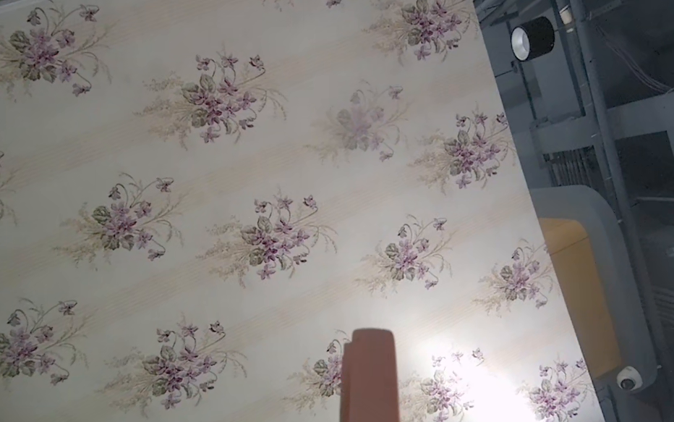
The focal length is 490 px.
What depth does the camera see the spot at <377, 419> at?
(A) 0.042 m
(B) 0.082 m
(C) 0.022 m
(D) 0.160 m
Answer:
B
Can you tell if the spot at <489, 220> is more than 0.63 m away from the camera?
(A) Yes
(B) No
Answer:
A
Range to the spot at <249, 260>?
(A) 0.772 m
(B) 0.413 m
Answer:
A
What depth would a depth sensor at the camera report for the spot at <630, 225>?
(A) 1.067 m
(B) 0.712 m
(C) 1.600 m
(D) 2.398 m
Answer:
D
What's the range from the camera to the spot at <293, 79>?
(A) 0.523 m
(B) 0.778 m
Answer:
B
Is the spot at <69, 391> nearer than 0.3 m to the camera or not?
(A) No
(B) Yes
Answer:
A
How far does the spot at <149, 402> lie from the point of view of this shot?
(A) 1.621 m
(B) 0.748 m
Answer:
B
